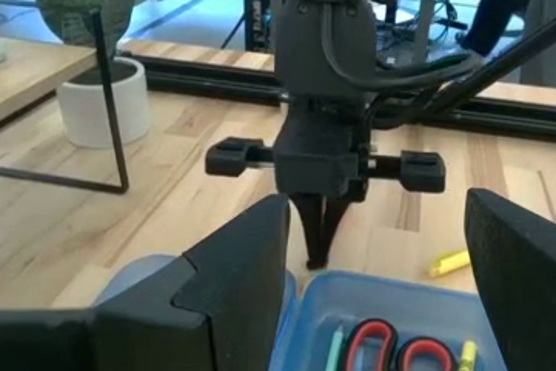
Give the horizontal direction the red-handled scissors has to move in to be centred in the image. Answer: Left.
Which way in the image should the gripper move, vertically, to back off from the red-handled scissors? Reply with up or down. Answer: Up.
